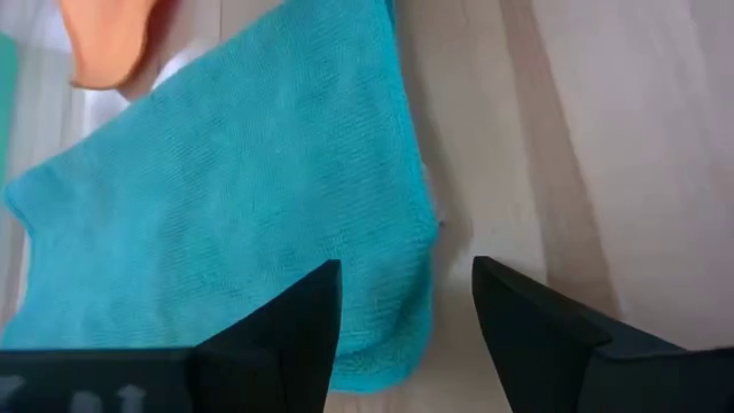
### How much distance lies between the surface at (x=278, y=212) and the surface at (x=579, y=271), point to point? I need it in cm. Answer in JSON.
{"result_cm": 10.2}

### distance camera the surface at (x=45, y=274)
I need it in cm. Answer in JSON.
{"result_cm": 23.1}

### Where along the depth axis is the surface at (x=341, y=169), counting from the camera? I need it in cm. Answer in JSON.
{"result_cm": 12.9}

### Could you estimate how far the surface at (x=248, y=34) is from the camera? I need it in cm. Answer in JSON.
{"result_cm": 16.0}

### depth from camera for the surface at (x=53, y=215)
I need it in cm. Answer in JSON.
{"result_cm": 23.4}

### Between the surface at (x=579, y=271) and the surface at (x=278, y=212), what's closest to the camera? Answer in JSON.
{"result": "surface at (x=579, y=271)"}

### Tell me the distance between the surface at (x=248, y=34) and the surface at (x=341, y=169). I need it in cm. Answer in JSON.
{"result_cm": 8.1}

